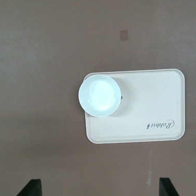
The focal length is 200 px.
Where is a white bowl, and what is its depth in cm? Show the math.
Position in the image: (100, 95)
Edge pixels: (78, 95), (120, 95)
Size in pixels = 120 - 78 = 42 px
True size: about 12.1 cm
Depth = focal length * true size / size in pixels = 200 * 12.1 / 42 = 57.6 cm
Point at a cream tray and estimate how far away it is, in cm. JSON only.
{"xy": [164, 92], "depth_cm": 60.8}
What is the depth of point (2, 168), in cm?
65.0
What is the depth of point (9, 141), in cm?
63.8
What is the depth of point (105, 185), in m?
0.652
